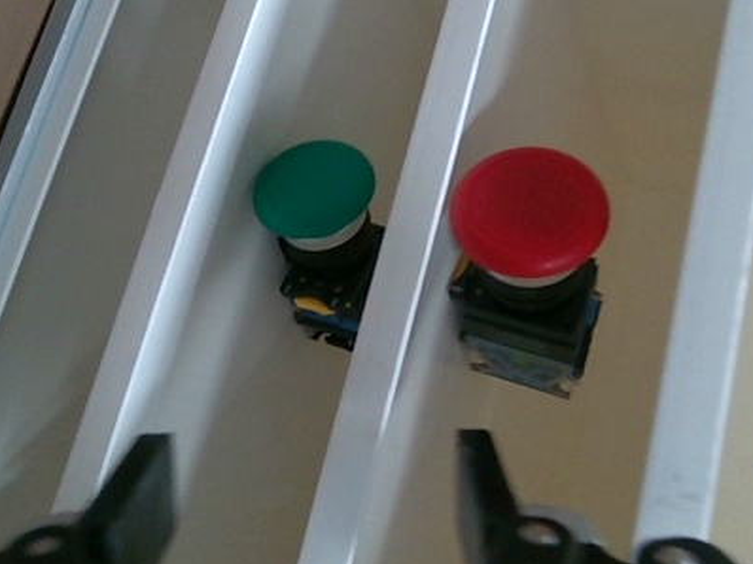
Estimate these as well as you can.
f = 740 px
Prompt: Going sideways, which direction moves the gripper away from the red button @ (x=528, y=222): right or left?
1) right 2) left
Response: 2

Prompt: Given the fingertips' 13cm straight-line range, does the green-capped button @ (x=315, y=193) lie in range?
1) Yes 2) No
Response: 1

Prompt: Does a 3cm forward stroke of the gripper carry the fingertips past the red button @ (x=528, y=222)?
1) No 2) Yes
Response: 2

